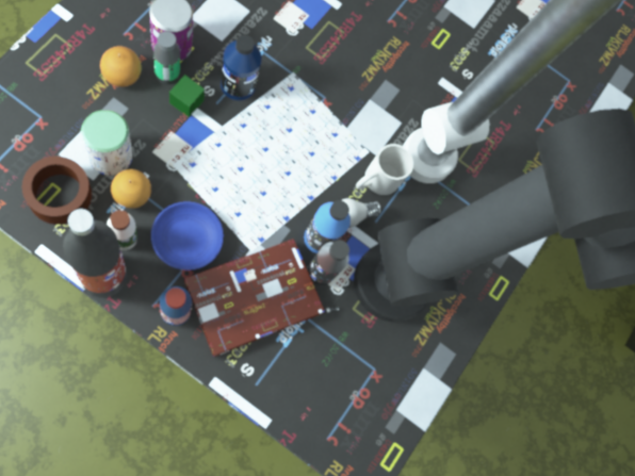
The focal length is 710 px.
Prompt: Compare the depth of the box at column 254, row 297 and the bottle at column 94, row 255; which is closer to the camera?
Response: the bottle

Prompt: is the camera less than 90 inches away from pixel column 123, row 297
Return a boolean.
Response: true

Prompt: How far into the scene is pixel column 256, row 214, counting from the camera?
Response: 49.5 inches

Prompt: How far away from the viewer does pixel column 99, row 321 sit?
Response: 75.9 inches

